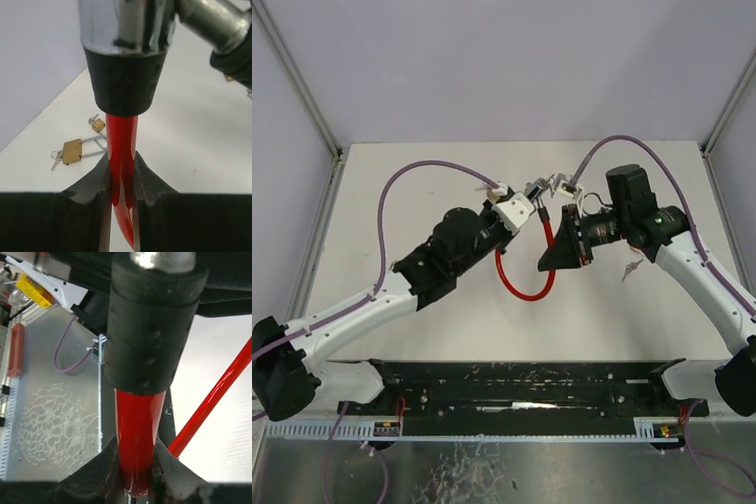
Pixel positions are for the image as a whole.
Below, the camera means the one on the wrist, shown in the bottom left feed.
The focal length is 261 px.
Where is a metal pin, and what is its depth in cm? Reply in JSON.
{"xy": [162, 254], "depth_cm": 4.8}
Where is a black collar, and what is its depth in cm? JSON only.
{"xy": [152, 324], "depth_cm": 5.5}
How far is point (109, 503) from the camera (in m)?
0.066
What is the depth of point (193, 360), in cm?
46.7
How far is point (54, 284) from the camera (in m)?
0.419
